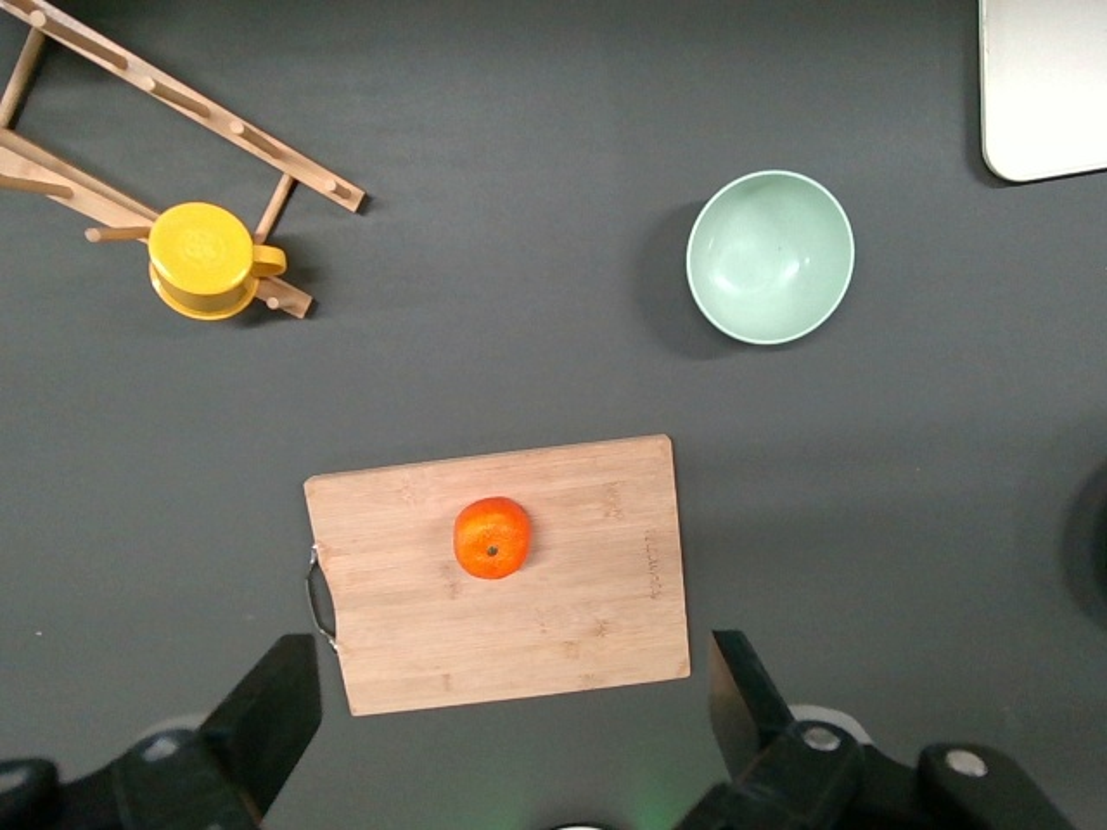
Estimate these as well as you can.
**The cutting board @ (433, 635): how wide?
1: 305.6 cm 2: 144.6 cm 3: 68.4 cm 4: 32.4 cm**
4

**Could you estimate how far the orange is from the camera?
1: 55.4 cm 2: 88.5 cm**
1

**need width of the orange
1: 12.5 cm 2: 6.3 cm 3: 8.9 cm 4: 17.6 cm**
2

